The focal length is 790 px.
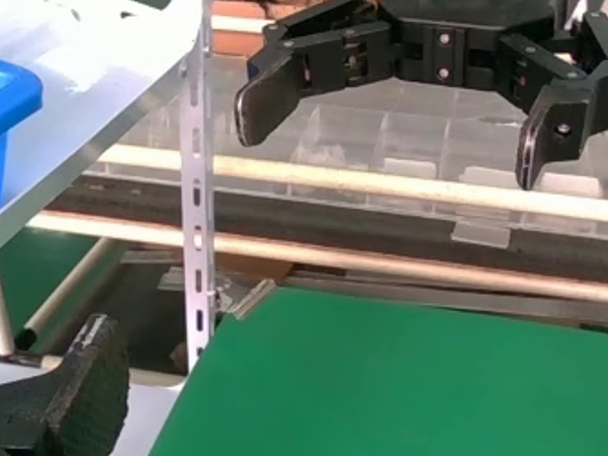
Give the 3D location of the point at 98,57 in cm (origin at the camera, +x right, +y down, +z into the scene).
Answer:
(-14.9, -12.3, 59.8)

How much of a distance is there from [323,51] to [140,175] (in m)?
0.833

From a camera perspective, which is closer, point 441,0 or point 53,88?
point 441,0

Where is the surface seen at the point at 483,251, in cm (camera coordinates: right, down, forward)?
(23.6, 3.2, 102.5)

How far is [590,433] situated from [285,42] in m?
0.501

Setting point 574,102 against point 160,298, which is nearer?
point 574,102

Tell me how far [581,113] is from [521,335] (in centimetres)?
56.4

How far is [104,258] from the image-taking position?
168.9cm

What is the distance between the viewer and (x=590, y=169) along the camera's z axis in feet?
3.644

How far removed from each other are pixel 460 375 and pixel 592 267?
1.140 ft

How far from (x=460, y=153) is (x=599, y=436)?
1.856ft

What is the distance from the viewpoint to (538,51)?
0.314 metres

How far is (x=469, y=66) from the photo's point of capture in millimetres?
343

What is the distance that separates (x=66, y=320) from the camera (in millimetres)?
1479

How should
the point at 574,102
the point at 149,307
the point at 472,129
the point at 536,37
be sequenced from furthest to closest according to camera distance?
the point at 149,307 > the point at 472,129 > the point at 536,37 > the point at 574,102

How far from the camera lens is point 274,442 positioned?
0.656 metres

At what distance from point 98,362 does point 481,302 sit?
3.265ft

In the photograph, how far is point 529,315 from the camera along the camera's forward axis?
3.583 ft

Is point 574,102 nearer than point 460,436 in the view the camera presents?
Yes

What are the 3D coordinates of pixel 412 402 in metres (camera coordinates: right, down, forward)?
(0.100, 0.159, 0.706)

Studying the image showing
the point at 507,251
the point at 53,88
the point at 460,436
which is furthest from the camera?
the point at 507,251

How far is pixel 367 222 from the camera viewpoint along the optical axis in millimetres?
1072

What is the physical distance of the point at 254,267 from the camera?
1125 mm
